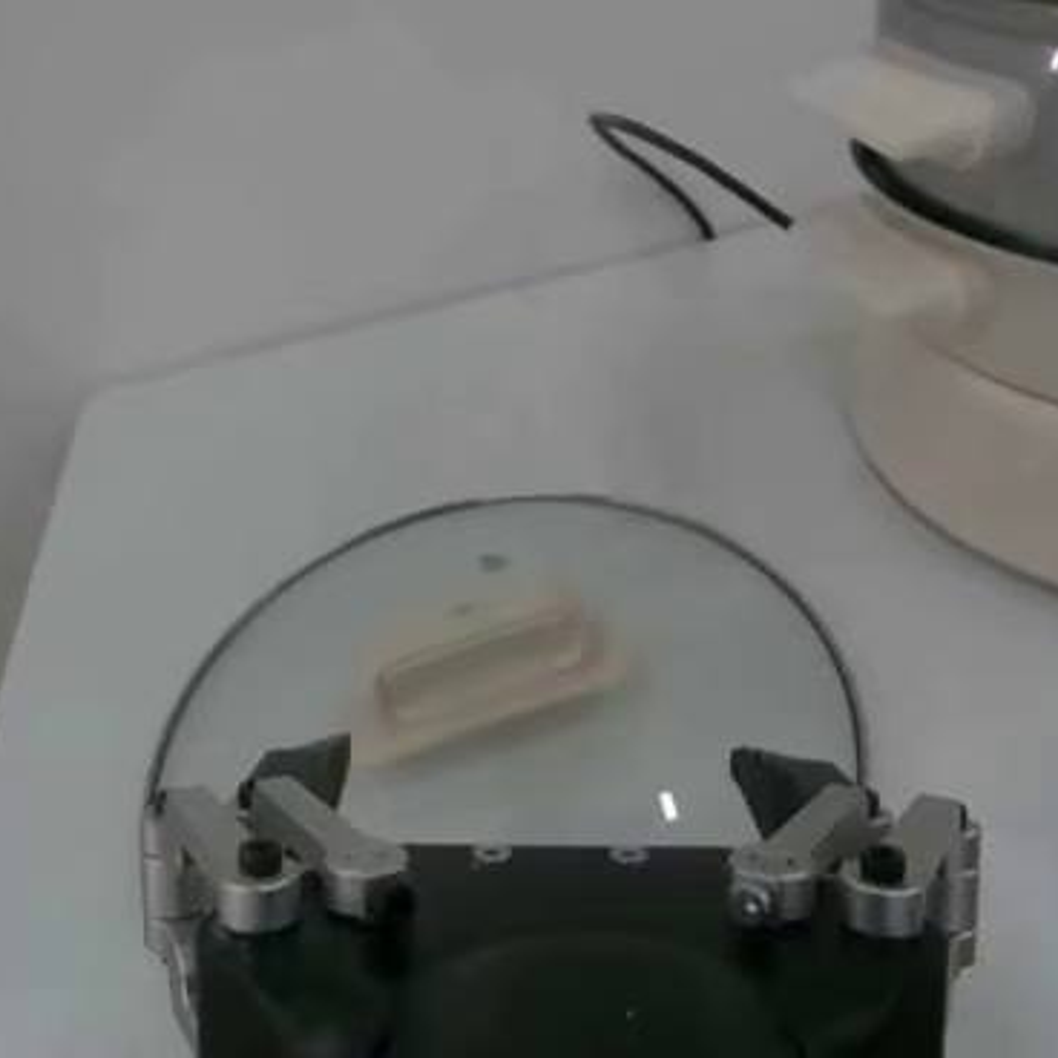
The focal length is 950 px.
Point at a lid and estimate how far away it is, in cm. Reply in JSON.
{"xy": [582, 648], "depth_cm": 35.8}
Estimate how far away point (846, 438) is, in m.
0.48
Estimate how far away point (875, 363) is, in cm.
43.1
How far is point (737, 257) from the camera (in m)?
0.66
